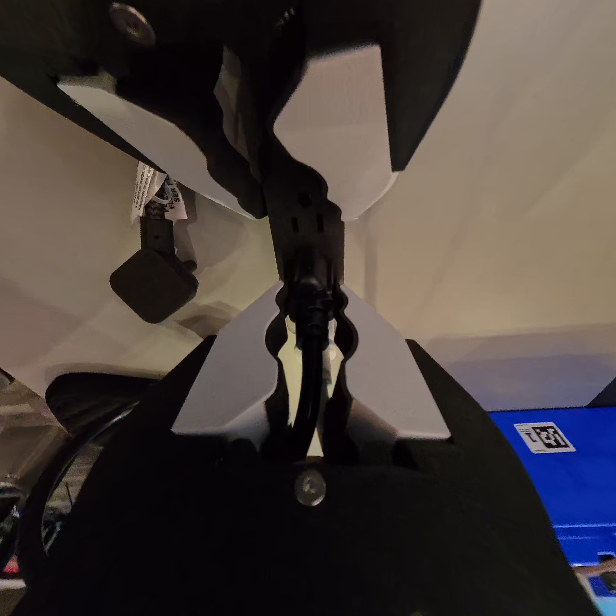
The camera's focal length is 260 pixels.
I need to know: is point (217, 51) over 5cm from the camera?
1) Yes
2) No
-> 1)
